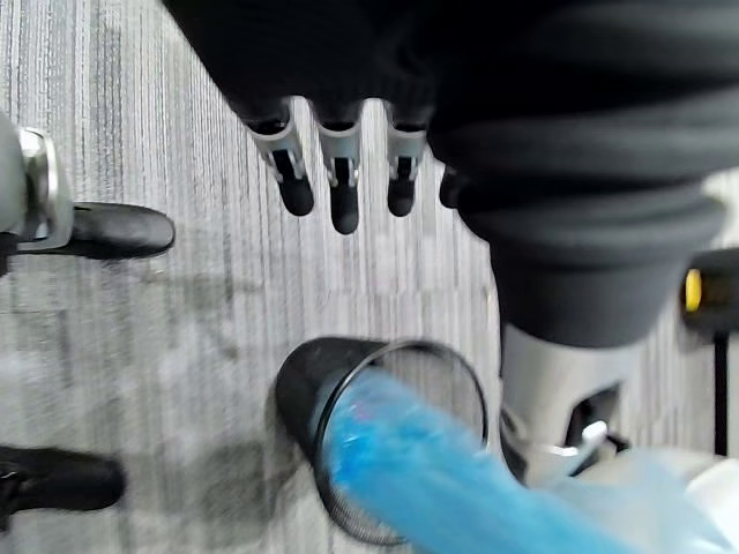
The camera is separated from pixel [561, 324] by 6cm.
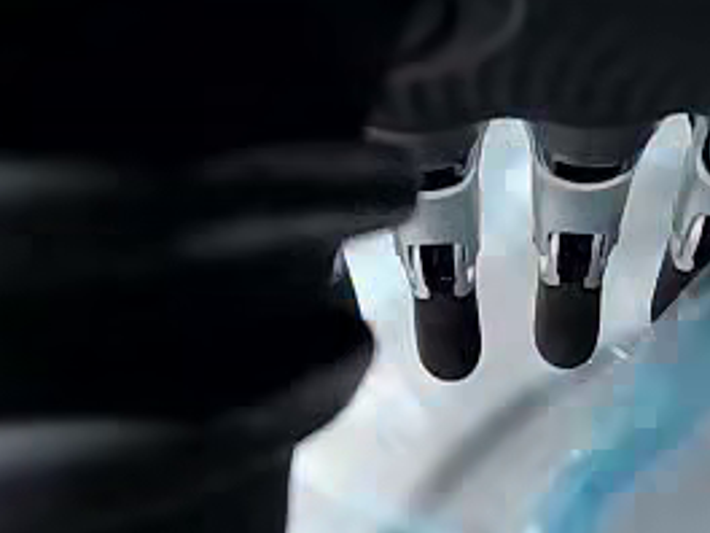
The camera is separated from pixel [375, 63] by 6cm.
